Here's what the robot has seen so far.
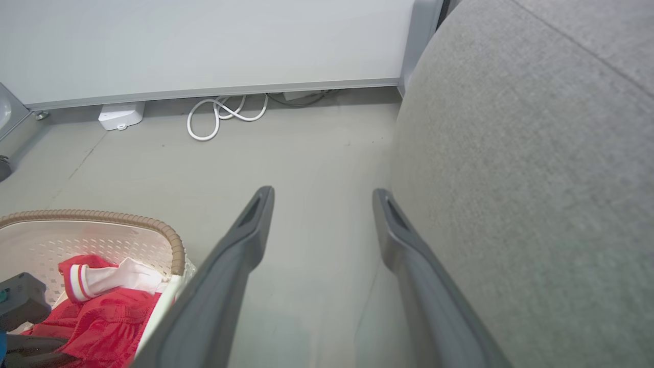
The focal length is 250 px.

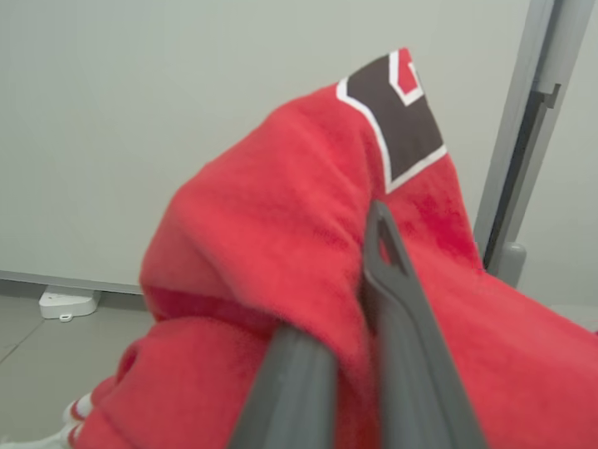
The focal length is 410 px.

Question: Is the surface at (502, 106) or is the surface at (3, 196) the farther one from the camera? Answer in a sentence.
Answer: The surface at (3, 196) sits farther back.

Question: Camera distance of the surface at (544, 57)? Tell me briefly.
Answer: Looks like 480 mm.

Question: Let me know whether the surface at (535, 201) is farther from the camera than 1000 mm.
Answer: no

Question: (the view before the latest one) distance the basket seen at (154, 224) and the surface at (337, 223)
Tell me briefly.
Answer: Best guess: 266 mm.

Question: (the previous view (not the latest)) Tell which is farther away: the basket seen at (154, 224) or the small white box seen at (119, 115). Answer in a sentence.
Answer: The small white box is the farther one.

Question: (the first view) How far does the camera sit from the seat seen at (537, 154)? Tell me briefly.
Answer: Close to 107 mm.

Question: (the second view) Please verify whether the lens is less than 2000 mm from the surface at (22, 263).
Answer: yes

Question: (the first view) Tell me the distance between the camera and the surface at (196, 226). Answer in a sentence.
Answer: I'd estimate 439 mm.

